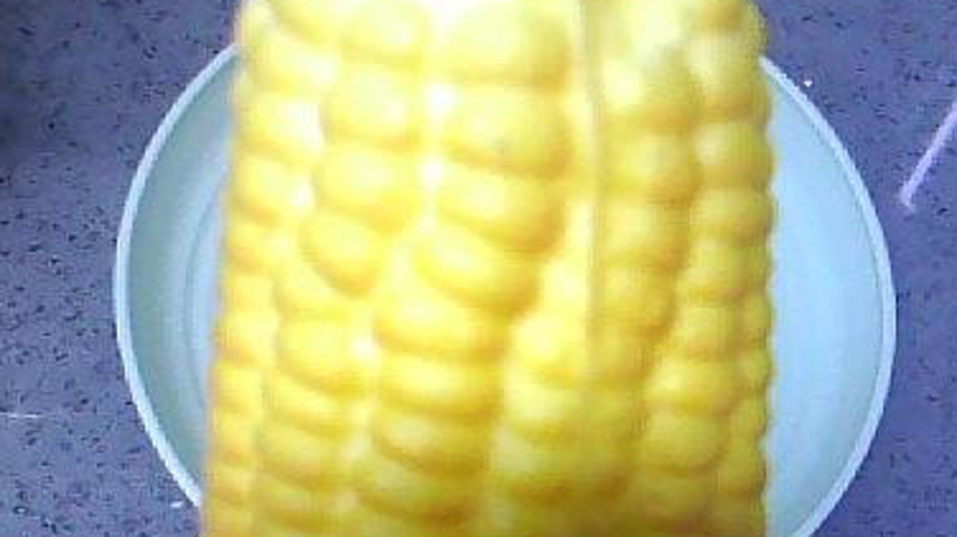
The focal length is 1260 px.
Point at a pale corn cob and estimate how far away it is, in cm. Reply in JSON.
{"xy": [487, 523], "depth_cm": 8.4}
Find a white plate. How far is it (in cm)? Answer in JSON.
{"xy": [831, 268], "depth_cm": 33.8}
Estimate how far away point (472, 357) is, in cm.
8.1
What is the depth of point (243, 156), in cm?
8.7
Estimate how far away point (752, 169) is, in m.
0.087
